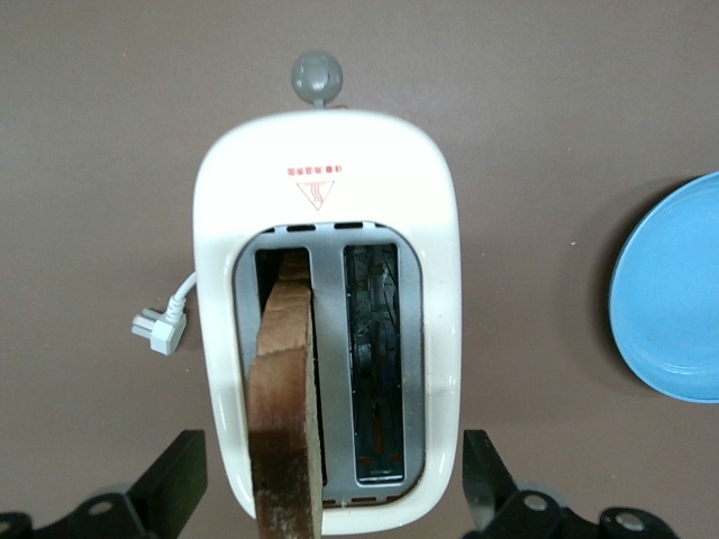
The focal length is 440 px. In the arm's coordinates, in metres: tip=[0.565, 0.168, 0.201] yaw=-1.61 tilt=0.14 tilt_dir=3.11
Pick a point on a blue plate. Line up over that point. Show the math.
Blue plate: pixel (665, 281)
Where the gripper would land: (342, 372)
Error right in the picture ≈ 0.268 m
Error up in the picture ≈ 0.004 m
Picture right, in the arm's axes = (cos(yaw), sin(yaw)) = (cos(-1.61), sin(-1.61)) = (-0.039, -0.999)
Picture up, in the arm's axes = (-sin(yaw), cos(yaw)) = (0.999, -0.039)
Move = error right × picture right + error up × picture up = 0.268 × (-0.039, -0.999) + 0.004 × (0.999, -0.039) = (-0.006, -0.268) m
Target = tip + move = (0.565, 0.168) + (-0.006, -0.268) = (0.559, -0.100) m
Length of the move = √((-0.006)² + (-0.268)²) = 0.268 m
Lined up before moving (within 0.02 m)? 0.268 ≥ 0.02, so no
